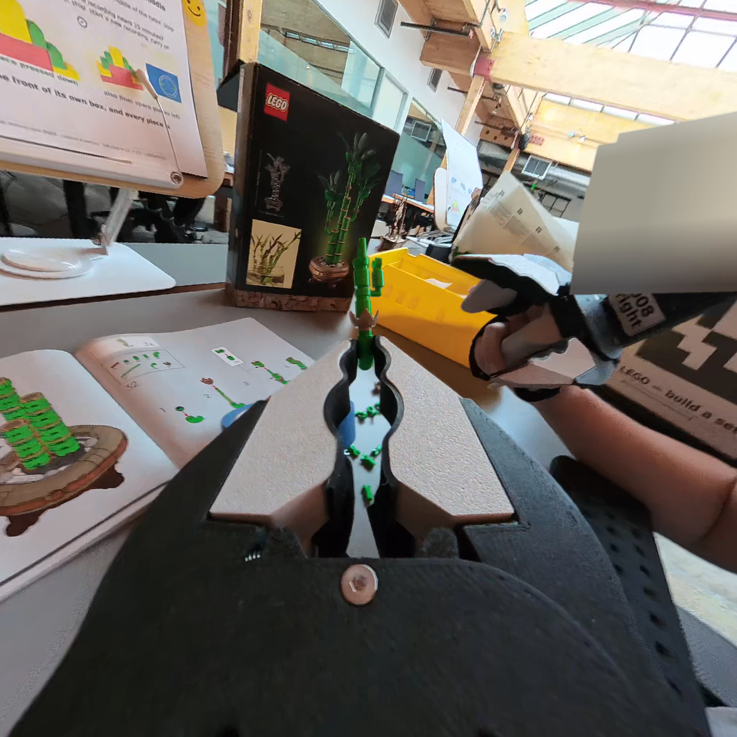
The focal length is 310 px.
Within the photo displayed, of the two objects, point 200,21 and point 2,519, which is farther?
point 200,21

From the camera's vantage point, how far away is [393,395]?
99 mm

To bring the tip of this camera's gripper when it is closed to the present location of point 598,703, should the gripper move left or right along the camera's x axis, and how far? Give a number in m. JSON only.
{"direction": "right", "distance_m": 0.029}

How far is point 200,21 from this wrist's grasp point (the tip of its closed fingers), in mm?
453

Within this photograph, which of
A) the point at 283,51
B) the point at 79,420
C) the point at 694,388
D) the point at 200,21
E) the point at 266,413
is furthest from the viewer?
the point at 283,51

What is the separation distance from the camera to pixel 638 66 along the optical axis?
4.42 metres

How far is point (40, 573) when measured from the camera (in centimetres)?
15.1

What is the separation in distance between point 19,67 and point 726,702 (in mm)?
840

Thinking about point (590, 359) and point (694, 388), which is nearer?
point (590, 359)

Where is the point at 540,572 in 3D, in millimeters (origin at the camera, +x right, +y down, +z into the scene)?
(30, 36, 55)

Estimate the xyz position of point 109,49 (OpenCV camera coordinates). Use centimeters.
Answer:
(-23.8, -29.2, 28.4)

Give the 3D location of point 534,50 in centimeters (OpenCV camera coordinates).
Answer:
(262.5, -502.3, 487.8)

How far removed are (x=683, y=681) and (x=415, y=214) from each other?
4718 mm

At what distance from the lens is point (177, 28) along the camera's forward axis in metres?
0.32

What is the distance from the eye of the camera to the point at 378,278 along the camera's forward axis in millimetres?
146

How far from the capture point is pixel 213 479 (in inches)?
2.82

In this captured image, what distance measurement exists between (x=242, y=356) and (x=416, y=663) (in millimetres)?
343

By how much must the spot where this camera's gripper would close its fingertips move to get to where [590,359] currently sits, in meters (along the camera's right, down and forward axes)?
(0.162, 0.008, 0.072)

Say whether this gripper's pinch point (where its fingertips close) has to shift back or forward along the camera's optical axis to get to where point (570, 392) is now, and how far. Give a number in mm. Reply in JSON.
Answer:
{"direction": "forward", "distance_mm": 180}

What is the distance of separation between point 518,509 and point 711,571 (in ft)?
6.78

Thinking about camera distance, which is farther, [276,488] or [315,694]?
[276,488]

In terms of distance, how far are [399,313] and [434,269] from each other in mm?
200

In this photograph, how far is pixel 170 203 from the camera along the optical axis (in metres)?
2.07

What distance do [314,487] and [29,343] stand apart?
0.35 m

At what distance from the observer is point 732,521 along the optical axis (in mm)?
284

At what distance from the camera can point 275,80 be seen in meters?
0.32

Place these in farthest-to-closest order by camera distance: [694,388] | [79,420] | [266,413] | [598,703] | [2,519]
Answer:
[694,388], [79,420], [2,519], [266,413], [598,703]
